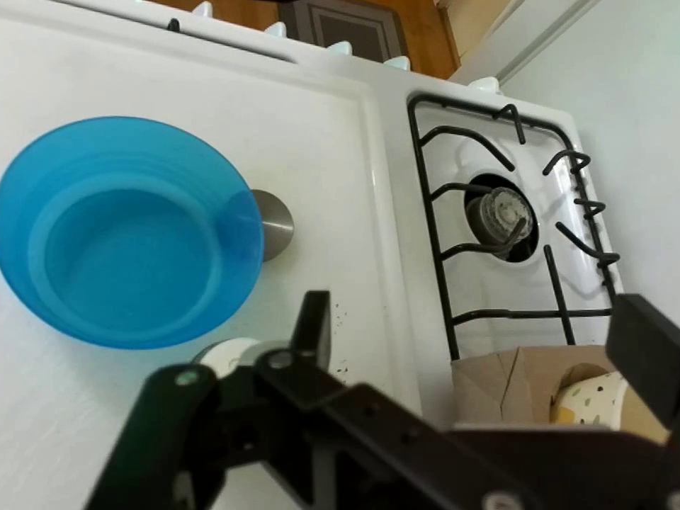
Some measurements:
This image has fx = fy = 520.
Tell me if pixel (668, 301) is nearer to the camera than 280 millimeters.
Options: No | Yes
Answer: No
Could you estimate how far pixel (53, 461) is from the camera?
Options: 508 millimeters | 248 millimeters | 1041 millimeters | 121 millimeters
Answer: 248 millimeters
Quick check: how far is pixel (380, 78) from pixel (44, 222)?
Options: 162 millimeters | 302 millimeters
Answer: 302 millimeters
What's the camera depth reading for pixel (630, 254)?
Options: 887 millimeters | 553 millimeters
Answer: 553 millimeters
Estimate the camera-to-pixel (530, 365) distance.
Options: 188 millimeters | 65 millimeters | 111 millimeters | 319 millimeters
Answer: 319 millimeters
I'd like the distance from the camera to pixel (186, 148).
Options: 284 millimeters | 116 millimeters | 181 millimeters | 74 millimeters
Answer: 284 millimeters
